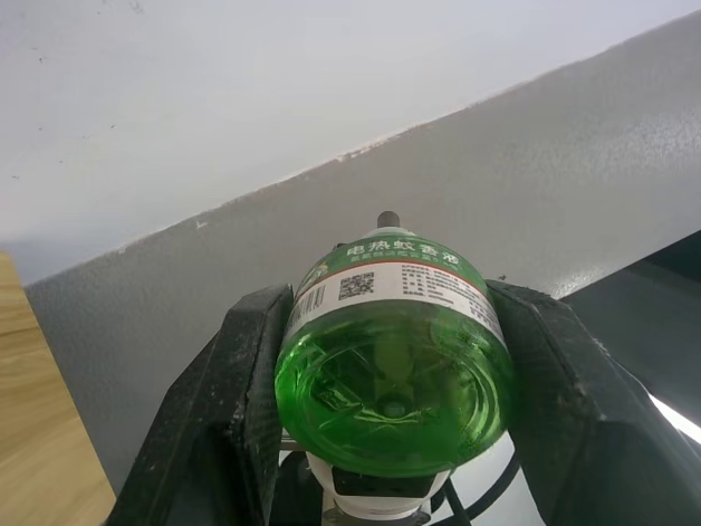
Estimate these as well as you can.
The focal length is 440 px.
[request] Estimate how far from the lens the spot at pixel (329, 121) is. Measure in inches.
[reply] 21.0
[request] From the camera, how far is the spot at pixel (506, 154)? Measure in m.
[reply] 0.579
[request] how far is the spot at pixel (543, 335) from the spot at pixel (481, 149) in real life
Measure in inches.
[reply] 21.5
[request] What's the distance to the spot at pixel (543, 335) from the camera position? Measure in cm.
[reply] 7.0
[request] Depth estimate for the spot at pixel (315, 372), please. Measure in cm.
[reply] 7.6
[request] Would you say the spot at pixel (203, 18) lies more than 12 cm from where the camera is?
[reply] yes
